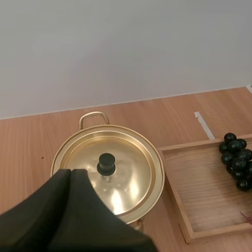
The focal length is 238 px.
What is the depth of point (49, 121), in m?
0.521
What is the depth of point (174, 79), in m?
0.528
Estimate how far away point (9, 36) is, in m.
0.384
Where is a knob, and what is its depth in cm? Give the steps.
Pixel: (106, 164)
Opposite edges: (106, 153), (106, 176)
Span in the image = 176 − 153 = 23 px
True span ≈ 3.5 cm
Depth = focal length × true span / span in the image = 238 × 3.5 / 23 = 36.2 cm
